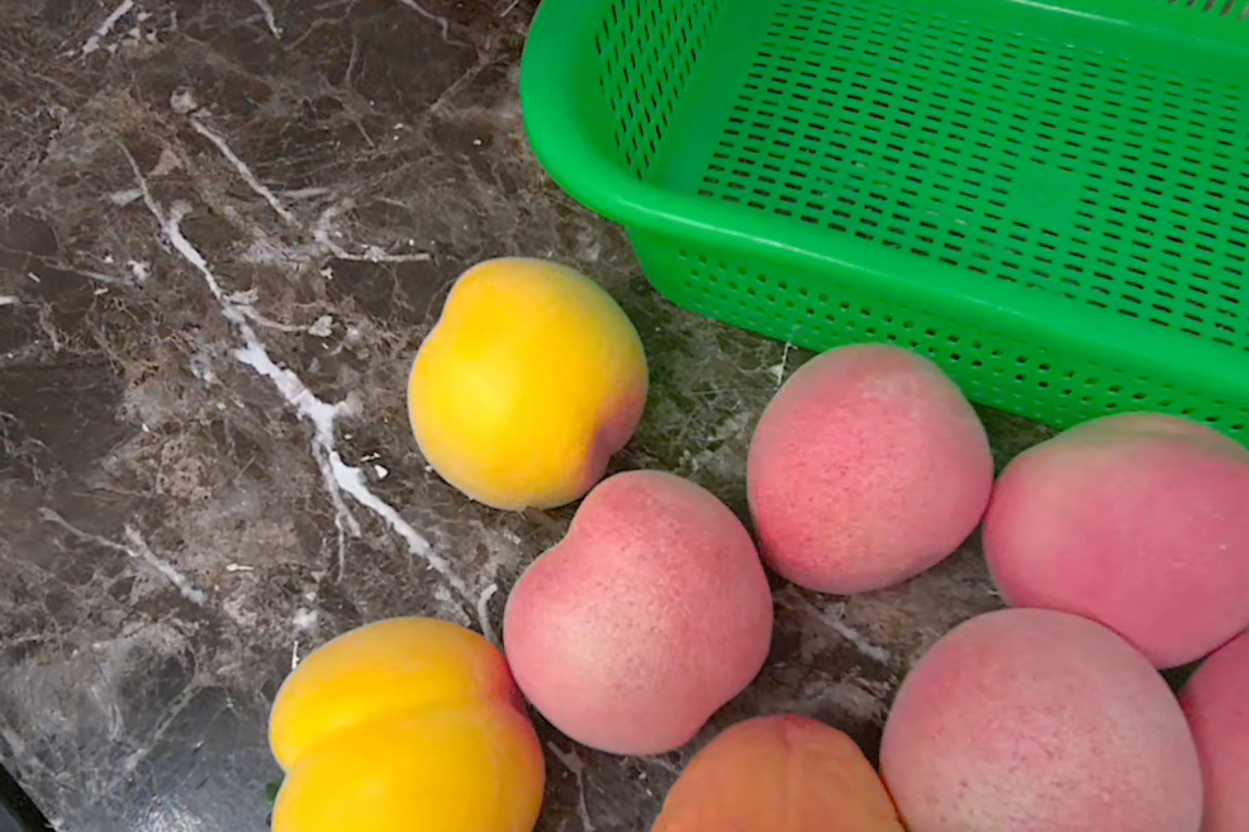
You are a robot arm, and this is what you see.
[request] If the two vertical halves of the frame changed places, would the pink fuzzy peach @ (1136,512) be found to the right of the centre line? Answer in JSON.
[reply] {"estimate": "no"}
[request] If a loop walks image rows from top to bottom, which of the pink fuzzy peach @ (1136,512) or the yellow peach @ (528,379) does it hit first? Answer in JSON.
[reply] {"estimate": "the yellow peach"}
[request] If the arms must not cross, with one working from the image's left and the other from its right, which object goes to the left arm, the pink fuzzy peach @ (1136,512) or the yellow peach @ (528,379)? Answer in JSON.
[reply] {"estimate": "the yellow peach"}
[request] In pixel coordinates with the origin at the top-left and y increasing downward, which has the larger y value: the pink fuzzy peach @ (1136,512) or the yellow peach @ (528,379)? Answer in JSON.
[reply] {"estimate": "the pink fuzzy peach"}
